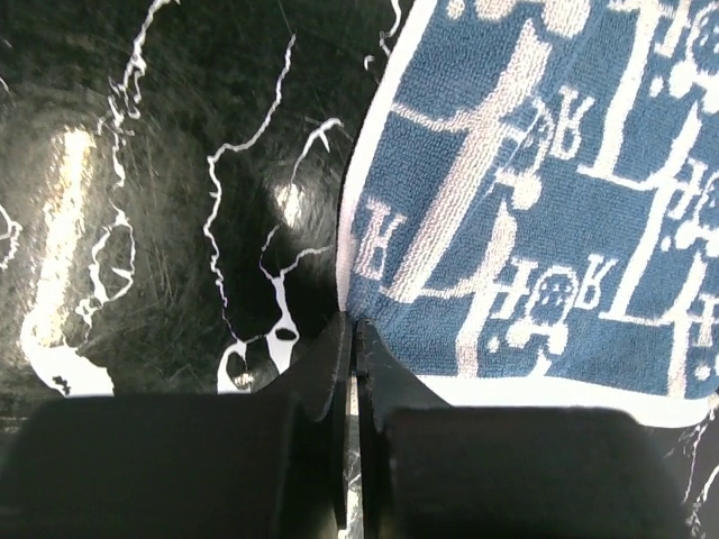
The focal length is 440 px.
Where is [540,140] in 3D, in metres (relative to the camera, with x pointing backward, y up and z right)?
(-0.157, 0.048, 0.065)

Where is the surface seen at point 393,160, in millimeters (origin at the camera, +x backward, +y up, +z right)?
(-143, 37, 11)

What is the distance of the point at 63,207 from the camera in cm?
11.6

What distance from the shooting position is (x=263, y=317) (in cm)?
14.3

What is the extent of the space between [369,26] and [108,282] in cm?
10.7

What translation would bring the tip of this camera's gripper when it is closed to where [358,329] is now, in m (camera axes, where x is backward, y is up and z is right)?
(0.020, 0.003, 0.001)

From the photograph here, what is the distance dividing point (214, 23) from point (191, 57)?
1.1cm

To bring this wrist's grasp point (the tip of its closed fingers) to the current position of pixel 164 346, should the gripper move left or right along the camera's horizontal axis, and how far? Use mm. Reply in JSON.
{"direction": "left", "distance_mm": 59}

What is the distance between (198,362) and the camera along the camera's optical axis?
0.140 m

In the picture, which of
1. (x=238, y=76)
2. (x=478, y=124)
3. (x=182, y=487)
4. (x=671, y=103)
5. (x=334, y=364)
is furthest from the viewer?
(x=671, y=103)

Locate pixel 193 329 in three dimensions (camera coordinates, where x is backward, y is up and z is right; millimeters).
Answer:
(-137, -18, -53)

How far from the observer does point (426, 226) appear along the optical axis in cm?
14.9

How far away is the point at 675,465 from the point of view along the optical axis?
0.251m

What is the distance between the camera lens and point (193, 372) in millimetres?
141

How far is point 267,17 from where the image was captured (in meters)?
0.120

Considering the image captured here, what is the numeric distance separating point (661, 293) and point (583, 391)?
57mm

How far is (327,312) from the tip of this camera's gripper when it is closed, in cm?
1.1

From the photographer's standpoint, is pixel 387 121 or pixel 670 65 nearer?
pixel 387 121

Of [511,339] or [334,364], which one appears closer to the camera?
[334,364]

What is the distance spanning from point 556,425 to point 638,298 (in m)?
0.194

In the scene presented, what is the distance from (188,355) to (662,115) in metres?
0.197

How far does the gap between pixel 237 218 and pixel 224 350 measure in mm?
44

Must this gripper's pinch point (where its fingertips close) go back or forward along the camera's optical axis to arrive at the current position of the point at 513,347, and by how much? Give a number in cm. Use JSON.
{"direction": "forward", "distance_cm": 2.7}

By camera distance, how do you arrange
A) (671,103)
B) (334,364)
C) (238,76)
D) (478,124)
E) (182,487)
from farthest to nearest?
(671,103) → (478,124) → (238,76) → (334,364) → (182,487)

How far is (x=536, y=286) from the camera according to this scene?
0.172 m

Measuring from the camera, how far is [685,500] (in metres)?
0.265

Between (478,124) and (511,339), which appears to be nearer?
(478,124)
